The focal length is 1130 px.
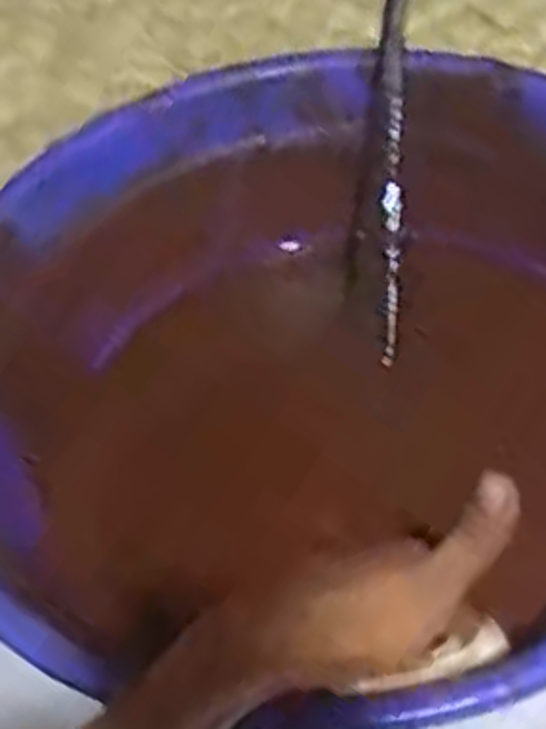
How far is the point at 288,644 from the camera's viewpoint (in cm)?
40.1

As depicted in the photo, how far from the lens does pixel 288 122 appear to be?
70.8cm

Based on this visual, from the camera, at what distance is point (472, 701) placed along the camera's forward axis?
421mm

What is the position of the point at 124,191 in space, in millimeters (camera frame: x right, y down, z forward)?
(-86, -101, 697)

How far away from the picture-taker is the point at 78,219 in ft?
2.268

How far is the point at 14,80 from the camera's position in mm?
986

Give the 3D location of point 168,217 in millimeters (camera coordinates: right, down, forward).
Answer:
(-62, -87, 710)

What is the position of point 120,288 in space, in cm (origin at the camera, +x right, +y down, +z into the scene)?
(-9.1, -4.5, 71.2)

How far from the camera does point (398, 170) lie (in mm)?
694

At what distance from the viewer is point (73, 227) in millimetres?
692

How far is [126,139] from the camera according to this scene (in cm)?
68.7

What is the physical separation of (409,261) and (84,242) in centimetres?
19.5

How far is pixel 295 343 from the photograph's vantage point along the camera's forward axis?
726 mm
